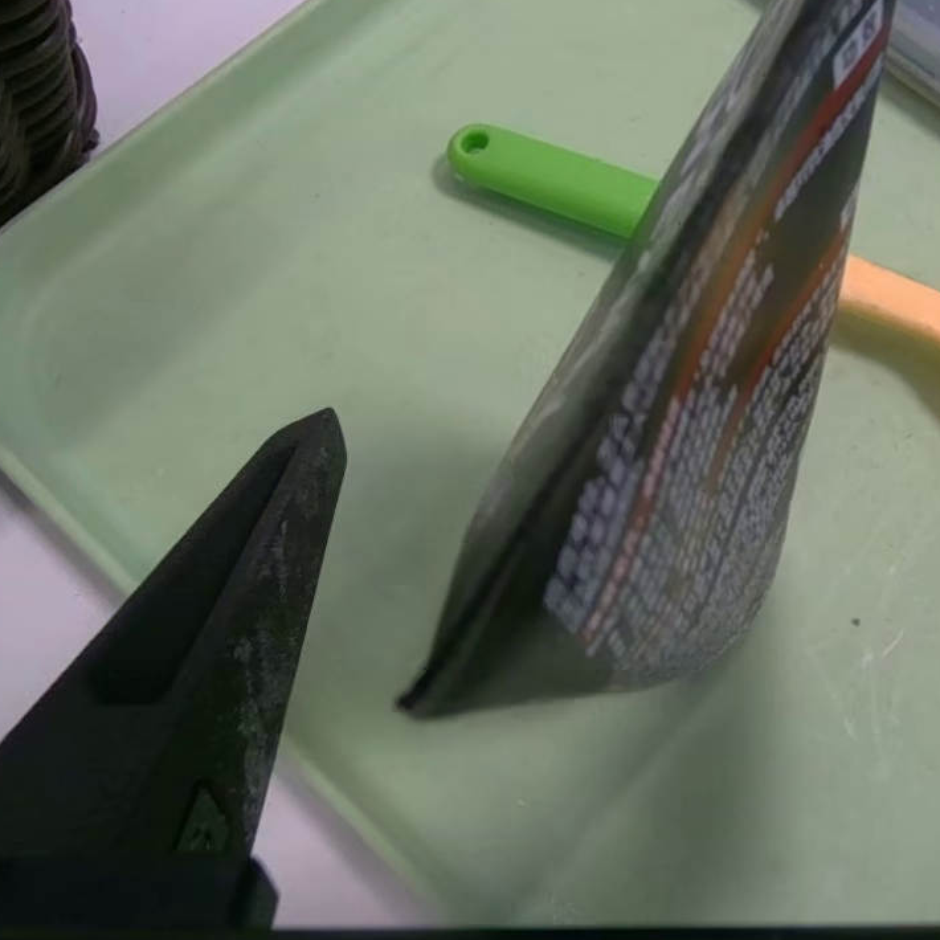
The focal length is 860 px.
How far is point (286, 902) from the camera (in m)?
0.150
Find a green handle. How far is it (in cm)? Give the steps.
Position in the image: (505, 162)
Opposite edges: (537, 207), (558, 147)
Apparent size = sqrt((558 - 537)^2 + (207 - 147)^2) = 64 px
Physical size: about 1.4 cm
Distance = focal length * physical size / apparent size = 860 * 1.4 / 64 = 18.8 cm
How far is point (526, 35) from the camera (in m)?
0.209
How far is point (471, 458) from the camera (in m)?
0.175
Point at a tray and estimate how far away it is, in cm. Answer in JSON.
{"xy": [262, 274], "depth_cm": 18.6}
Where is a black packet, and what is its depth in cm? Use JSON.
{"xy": [751, 235], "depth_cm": 6.9}
